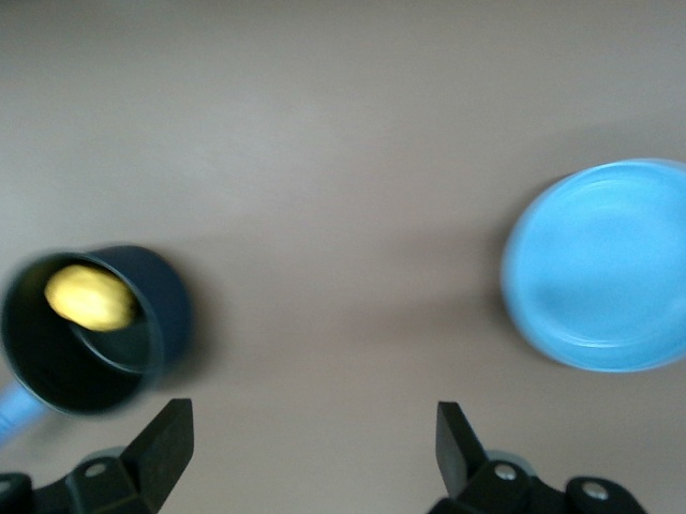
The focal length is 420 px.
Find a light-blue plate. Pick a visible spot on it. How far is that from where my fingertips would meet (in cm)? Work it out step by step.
Where the fingertips would meet: at (318, 409), depth ≈ 16.4 cm
Light-blue plate: at (594, 277), depth ≈ 40.3 cm
Ahead = object depth - fingertip depth = 40.3 - 16.4 = 23.9 cm
Right of the fingertips ≈ 25.4 cm
Down from the fingertips ≈ -4.1 cm
Distance = √(ahead² + right² + down²) = √(23.9² + 25.4² + (-4.1)²) = 35.1 cm
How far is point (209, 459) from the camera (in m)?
0.495
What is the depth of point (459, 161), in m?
0.404
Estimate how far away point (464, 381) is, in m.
0.441
